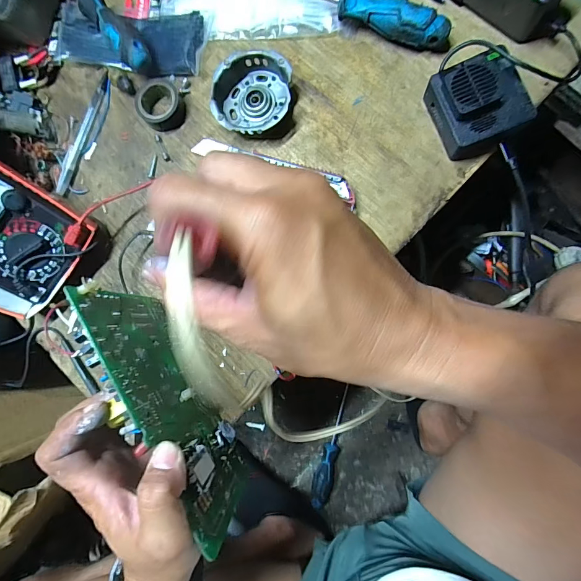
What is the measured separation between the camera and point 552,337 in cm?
14.7

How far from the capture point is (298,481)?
0.693 metres

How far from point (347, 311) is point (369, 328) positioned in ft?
0.040

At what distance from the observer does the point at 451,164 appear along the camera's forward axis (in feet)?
1.172

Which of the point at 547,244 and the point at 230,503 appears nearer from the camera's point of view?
the point at 230,503

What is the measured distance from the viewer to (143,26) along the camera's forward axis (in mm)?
398

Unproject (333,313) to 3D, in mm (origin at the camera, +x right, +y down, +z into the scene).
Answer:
(16, 9, 132)

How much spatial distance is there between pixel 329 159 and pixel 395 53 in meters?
0.128

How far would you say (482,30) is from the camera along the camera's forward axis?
14.03 inches

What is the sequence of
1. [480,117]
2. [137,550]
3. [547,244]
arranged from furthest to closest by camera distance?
[547,244] > [480,117] > [137,550]

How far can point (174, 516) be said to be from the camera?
0.214m

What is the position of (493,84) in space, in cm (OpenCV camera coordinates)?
(17.7, -18.0, 31.1)

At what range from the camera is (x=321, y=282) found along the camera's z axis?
5.11 inches

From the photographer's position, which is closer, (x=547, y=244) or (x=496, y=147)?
(x=496, y=147)

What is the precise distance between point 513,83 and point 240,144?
26.5 centimetres

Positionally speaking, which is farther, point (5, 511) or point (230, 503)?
point (5, 511)

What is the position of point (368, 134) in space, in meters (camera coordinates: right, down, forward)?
(0.082, -0.163, 0.371)

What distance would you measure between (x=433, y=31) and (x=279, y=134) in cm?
17.4

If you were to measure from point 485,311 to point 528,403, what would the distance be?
40 millimetres

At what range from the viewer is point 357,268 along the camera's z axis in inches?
5.47

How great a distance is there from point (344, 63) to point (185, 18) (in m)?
0.183

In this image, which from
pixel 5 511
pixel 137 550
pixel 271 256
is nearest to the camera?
pixel 271 256

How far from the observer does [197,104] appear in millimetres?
399
